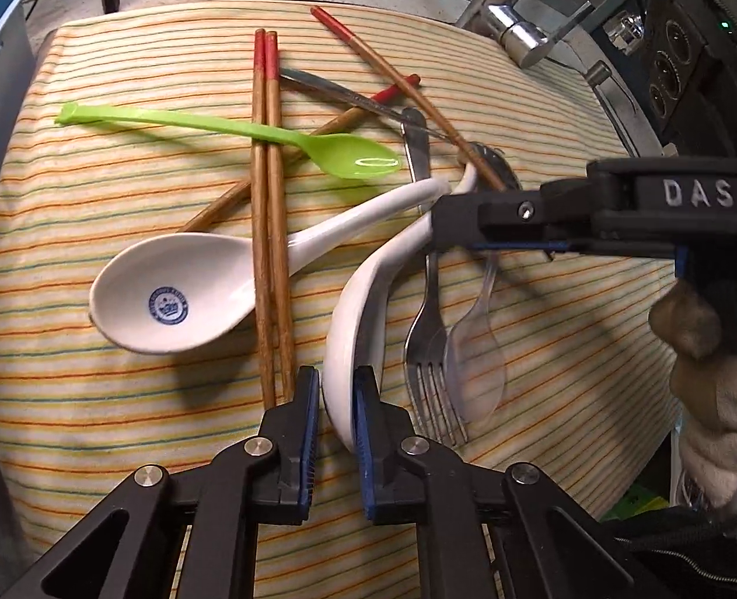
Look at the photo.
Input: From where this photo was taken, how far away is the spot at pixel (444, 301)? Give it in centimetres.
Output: About 16.6 centimetres.
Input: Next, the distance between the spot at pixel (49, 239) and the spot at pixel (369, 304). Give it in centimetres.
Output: About 13.9 centimetres.
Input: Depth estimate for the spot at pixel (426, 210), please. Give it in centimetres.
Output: About 17.2 centimetres.
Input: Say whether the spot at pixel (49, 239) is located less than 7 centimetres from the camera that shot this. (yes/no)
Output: No.
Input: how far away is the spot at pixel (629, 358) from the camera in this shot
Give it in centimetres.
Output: About 21.1 centimetres.
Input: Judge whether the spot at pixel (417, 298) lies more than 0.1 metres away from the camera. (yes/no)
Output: Yes.
